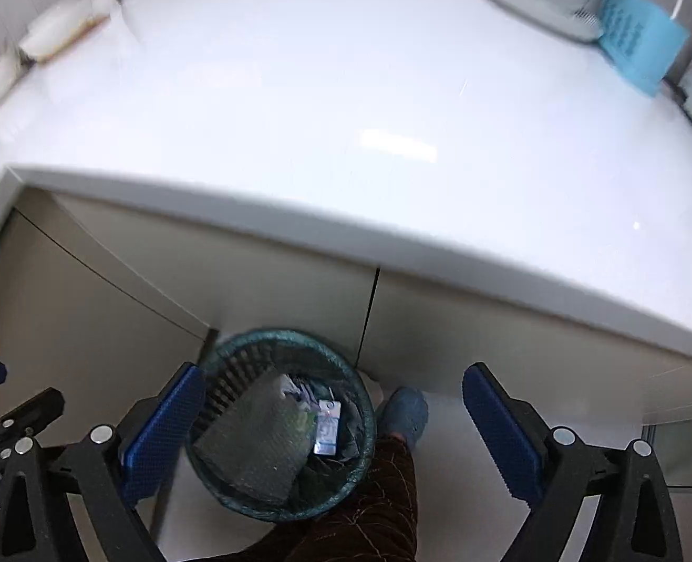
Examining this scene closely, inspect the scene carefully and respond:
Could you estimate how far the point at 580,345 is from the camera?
23.4 centimetres

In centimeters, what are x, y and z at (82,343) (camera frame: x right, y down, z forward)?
(-44.4, 10.8, 40.7)

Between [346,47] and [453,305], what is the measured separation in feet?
0.732

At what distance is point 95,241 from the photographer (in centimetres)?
40.1

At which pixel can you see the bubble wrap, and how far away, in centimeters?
(256, 443), 47.8 centimeters

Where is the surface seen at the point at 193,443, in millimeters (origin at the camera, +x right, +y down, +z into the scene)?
(-223, 241, 396)

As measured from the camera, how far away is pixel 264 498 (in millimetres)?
388

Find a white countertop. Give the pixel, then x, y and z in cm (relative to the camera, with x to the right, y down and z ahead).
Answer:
(329, 120), at (-0.9, -9.3, 17.1)

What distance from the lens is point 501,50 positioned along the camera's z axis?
0.725 feet

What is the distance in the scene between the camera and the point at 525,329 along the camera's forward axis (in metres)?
0.239

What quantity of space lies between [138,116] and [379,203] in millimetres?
196

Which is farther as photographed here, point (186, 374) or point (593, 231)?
point (593, 231)

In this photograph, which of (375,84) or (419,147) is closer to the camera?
(419,147)

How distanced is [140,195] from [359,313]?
0.233 m

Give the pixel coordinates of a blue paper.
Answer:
(637,39)

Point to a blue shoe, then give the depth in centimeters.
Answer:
(405,412), 81.5 centimeters

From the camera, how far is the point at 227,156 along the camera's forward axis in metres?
0.162

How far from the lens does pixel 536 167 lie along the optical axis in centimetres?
16.1

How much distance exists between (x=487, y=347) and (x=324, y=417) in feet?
1.260

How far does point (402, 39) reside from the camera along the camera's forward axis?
0.711ft

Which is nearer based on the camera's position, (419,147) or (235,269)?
(419,147)
